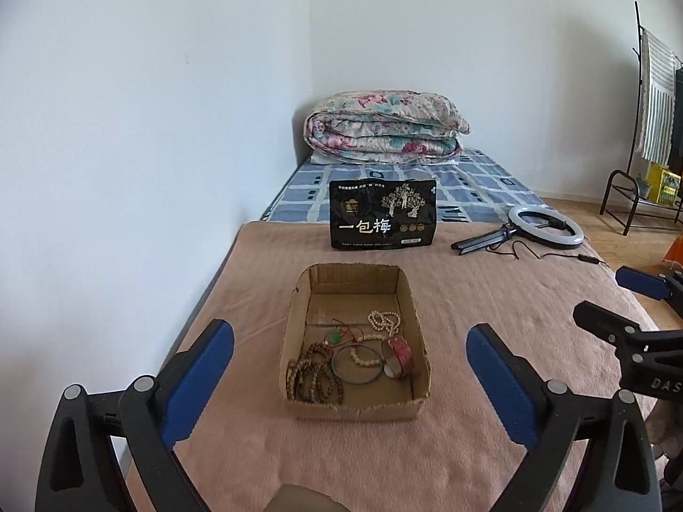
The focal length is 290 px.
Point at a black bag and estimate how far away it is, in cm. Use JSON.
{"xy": [373, 214], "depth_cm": 61.1}
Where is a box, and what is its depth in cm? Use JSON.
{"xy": [329, 292], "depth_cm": 51.1}
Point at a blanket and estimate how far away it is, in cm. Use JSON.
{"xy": [402, 126], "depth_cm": 117.4}
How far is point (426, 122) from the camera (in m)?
1.140
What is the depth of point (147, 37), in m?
0.270
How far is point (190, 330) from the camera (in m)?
0.425
